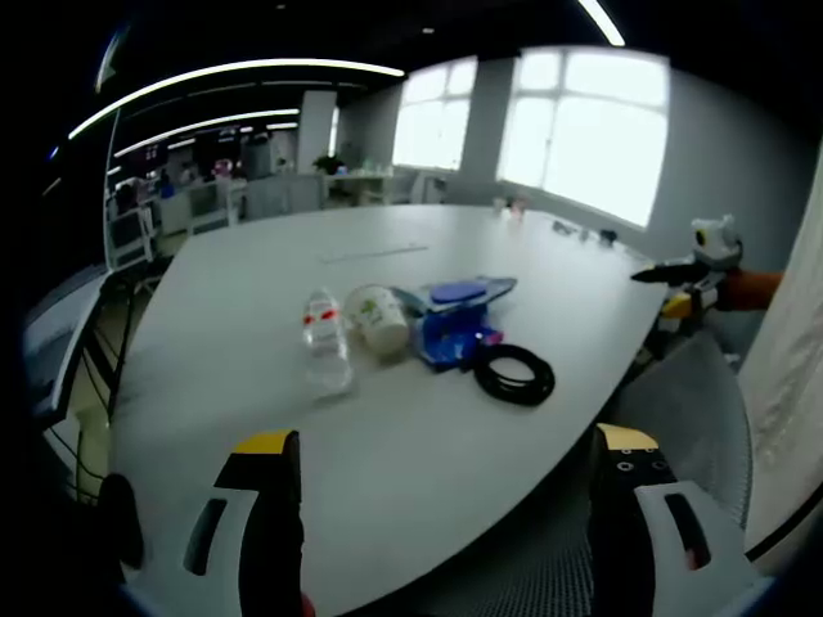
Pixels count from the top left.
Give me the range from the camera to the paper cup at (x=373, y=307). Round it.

Close to 0.33 meters.

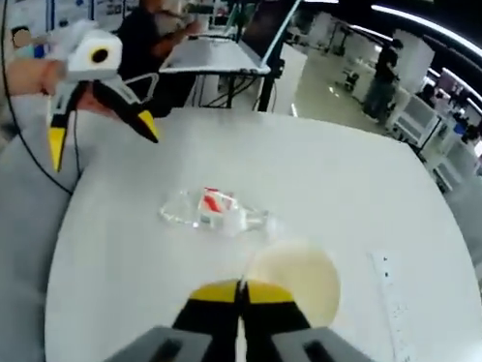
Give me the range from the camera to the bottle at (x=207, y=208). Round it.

Close to 0.27 meters.

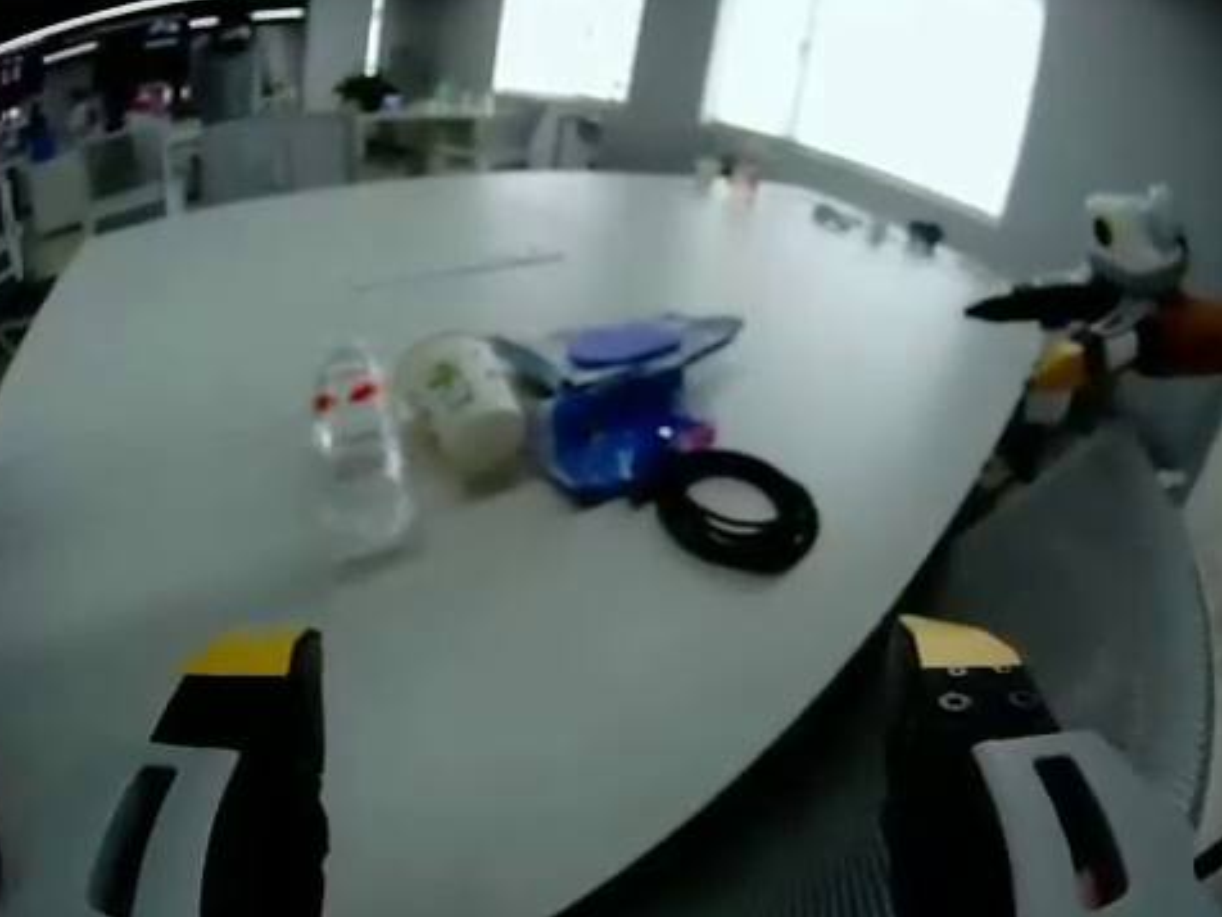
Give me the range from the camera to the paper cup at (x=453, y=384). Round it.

Close to 0.33 meters.

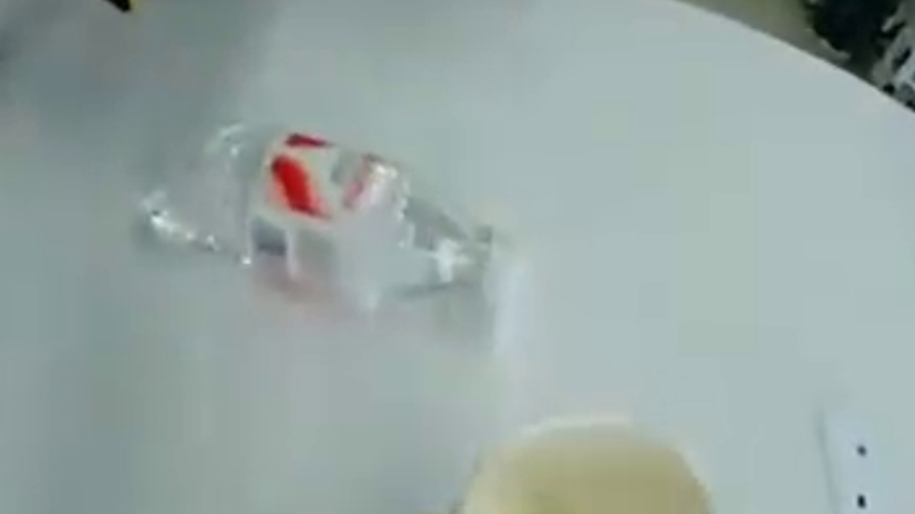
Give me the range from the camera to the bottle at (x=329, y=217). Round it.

Close to 0.20 meters.

